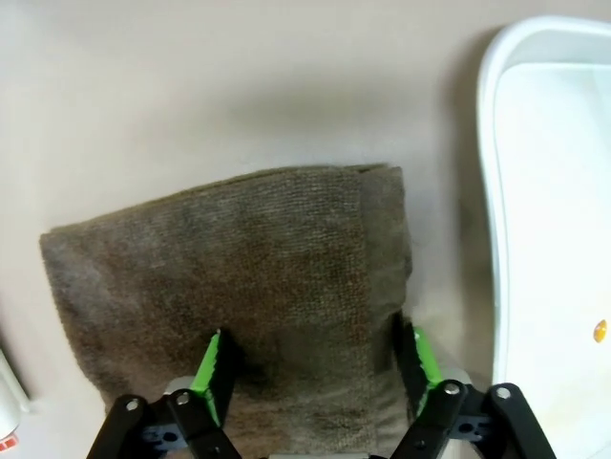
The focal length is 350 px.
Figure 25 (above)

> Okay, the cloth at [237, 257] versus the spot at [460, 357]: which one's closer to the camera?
the cloth at [237, 257]
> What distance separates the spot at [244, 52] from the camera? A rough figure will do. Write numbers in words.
twelve centimetres
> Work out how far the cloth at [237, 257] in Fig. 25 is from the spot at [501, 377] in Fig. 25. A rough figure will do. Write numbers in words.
twelve centimetres
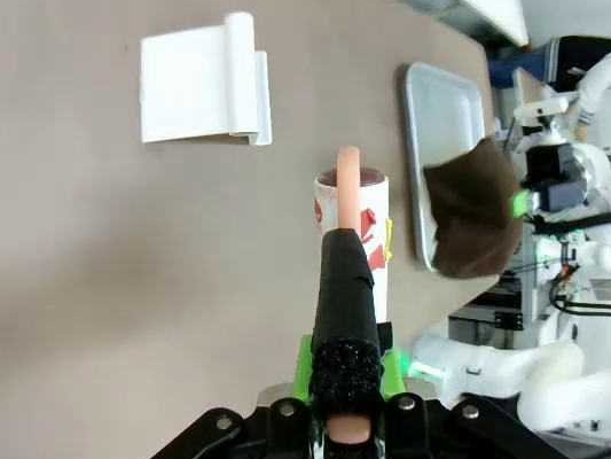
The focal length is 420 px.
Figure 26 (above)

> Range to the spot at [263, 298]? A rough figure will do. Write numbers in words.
forty-seven centimetres
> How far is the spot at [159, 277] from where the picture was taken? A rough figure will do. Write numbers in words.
thirty-eight centimetres
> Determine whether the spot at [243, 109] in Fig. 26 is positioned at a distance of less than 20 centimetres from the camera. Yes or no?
no
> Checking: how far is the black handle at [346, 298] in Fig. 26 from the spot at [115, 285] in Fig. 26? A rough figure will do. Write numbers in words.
twenty-eight centimetres
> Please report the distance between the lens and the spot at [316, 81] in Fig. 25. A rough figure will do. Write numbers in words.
thirteen centimetres
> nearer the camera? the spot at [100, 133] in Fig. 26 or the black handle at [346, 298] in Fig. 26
the black handle at [346, 298] in Fig. 26
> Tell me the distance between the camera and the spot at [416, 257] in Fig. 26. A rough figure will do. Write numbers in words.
sixty-nine centimetres
